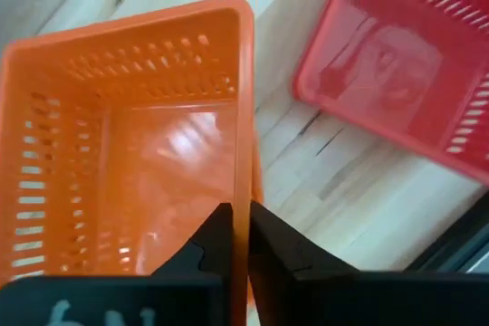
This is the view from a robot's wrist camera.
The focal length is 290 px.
Question for the scene: gripper goes 3 centimeters ahead in its facing direction — is the orange basket at pixel (123, 172) still beyond it? Yes
Tell me whether the orange basket at pixel (123, 172) is left or right of the end effector. Left
